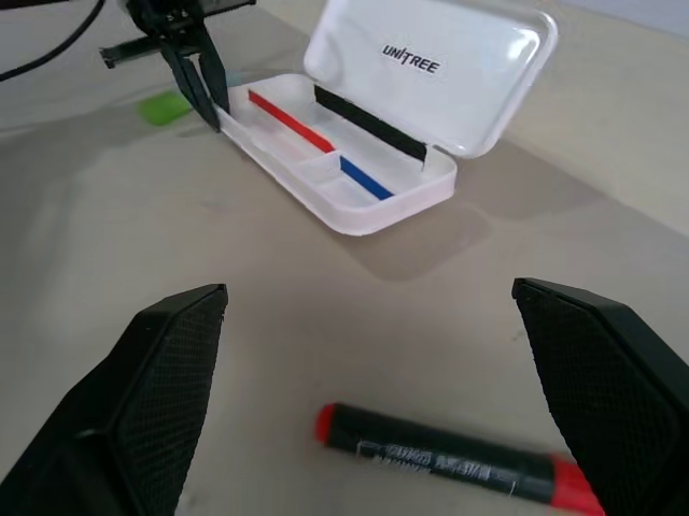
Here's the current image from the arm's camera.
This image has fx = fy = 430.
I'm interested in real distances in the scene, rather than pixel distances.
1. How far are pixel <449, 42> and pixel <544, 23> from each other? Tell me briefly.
Straight-line distance, pixel <449, 42> to pixel <544, 23>: 5.8 centimeters.
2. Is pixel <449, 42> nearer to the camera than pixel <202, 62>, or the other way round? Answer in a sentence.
Measured from the camera, the closer of pixel <202, 62> and pixel <449, 42> is pixel <449, 42>.
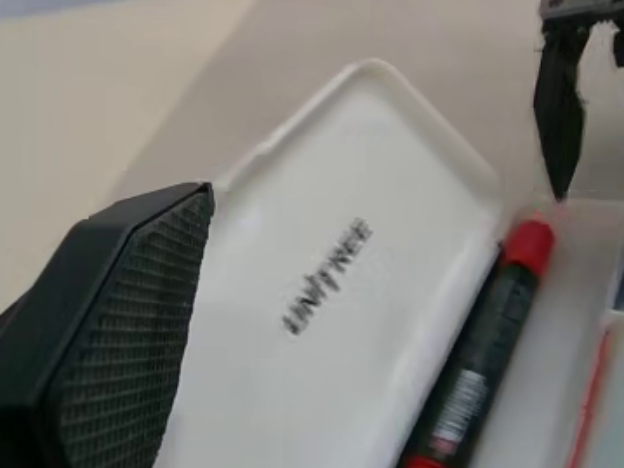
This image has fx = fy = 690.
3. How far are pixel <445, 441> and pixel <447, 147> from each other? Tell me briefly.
Straight-line distance, pixel <445, 441> to pixel <447, 147>: 12.5 centimeters.
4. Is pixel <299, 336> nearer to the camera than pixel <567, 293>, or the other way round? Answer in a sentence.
Measured from the camera, the closer of pixel <567, 293> and pixel <299, 336> is pixel <299, 336>.
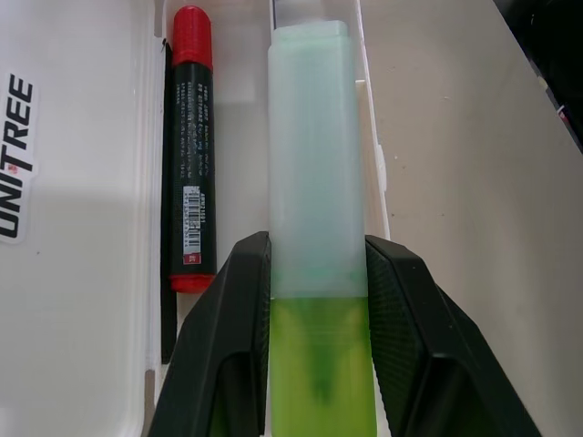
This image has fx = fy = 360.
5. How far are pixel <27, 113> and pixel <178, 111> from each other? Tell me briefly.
Straight-line distance, pixel <27, 113> to pixel <178, 111>: 5.1 centimeters.
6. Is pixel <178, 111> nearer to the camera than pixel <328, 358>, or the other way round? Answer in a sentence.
Measured from the camera, the closer of pixel <328, 358> and pixel <178, 111> is pixel <328, 358>.
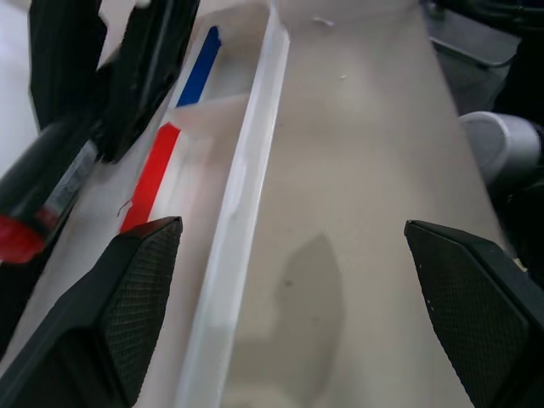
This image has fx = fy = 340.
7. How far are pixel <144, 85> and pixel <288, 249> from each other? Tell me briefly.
Straight-line distance, pixel <144, 85> to pixel <288, 249>: 8.8 centimeters.
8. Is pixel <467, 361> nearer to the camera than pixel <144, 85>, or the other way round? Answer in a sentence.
Measured from the camera, the closer of pixel <144, 85> and pixel <467, 361> is pixel <467, 361>.
